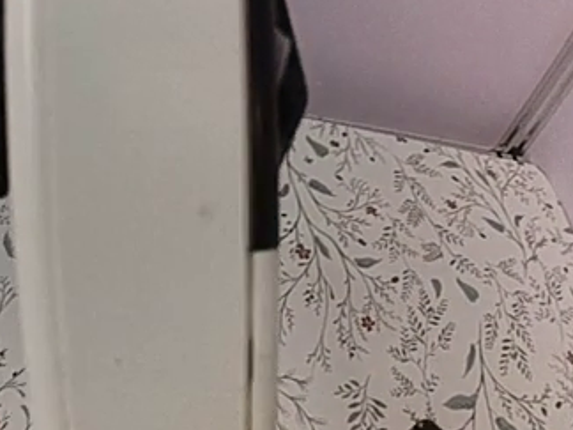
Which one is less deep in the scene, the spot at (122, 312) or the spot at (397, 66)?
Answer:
That would be the spot at (122, 312).
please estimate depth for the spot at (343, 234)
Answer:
Approximately 23.4 in.
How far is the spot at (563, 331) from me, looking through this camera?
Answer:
Maybe 24.2 in.
